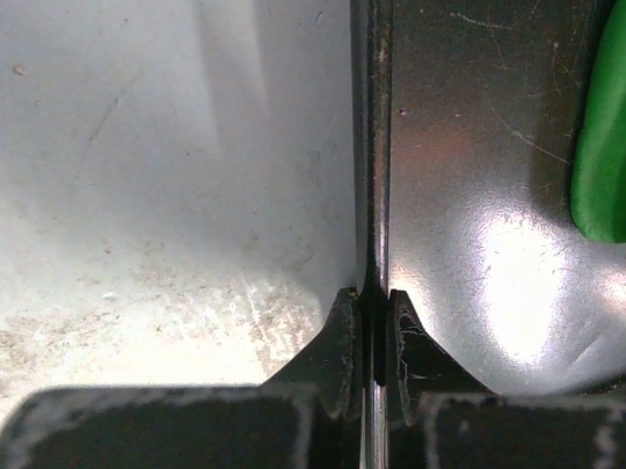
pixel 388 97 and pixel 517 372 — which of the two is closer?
pixel 388 97

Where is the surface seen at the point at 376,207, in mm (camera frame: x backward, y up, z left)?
(-129, 7, -17)

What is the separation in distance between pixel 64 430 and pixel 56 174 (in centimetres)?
8.8

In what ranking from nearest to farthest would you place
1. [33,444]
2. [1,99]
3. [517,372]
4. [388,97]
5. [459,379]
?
[33,444] → [459,379] → [1,99] → [388,97] → [517,372]

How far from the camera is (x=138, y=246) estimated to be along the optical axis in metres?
0.125

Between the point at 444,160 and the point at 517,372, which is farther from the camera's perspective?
the point at 517,372

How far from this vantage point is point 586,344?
8.12 inches

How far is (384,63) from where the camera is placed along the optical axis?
0.386ft

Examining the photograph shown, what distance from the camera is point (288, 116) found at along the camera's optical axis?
11.8 cm

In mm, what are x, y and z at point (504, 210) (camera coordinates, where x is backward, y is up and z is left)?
(-153, 8, -62)

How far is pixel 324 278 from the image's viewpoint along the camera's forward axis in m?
0.146

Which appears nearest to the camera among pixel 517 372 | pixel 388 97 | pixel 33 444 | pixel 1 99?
pixel 33 444

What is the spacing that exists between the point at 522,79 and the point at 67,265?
4.87 inches

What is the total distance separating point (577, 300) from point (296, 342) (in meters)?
0.117

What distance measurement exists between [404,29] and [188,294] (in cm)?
8.6

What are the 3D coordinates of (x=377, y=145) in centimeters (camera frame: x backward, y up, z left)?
(-12.4, 2.2, -1.6)

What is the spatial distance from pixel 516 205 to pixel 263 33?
0.308 feet

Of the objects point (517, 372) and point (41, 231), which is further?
point (517, 372)

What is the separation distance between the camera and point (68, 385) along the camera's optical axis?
0.469 ft

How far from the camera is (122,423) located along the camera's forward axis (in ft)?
0.115

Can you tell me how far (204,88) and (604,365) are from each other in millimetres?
216

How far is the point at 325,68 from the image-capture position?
11.5 centimetres

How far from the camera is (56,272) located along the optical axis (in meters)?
0.122
